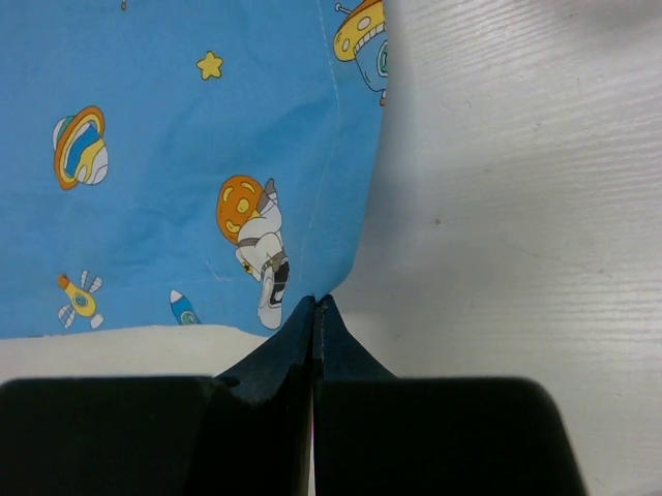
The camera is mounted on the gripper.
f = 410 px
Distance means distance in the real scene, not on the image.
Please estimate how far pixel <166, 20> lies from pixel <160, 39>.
0.4 in.
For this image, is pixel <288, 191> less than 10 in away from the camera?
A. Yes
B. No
A.
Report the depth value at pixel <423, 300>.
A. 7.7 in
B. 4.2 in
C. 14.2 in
A.
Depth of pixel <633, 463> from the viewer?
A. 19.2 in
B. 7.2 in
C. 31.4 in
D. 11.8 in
B.
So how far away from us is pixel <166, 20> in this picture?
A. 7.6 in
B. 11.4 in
A.
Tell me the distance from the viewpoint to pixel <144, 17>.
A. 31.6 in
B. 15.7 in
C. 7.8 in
C.
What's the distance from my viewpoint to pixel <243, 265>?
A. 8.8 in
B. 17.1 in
A.
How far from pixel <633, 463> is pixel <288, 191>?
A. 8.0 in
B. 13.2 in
A.
